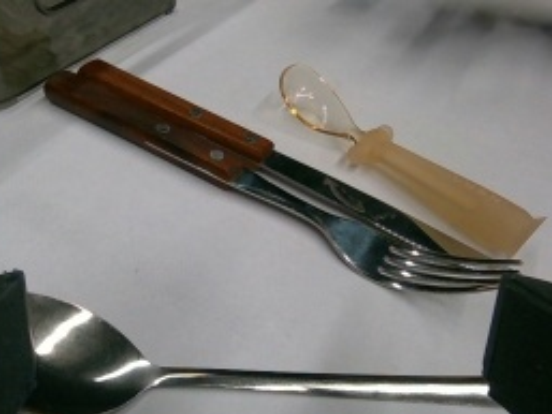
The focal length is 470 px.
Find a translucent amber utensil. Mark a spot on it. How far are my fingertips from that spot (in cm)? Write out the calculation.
Where the fingertips would meet: pixel (256, 288), depth ≈ 11.4 cm
Translucent amber utensil: pixel (480, 213), depth ≈ 17.9 cm
Forward = object depth - fingertip depth = 17.9 - 11.4 = 6.5 cm
Right of the fingertips ≈ 9.2 cm
Down from the fingertips ≈ -2.5 cm
Total distance = √(forward² + right² + down²) = √(6.5² + 9.2² + (-2.5)²) = 11.5 cm
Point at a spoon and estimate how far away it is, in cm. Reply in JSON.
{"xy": [95, 372], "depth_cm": 12.8}
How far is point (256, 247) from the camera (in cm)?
17.3
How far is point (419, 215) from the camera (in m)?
0.190
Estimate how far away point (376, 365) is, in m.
0.147
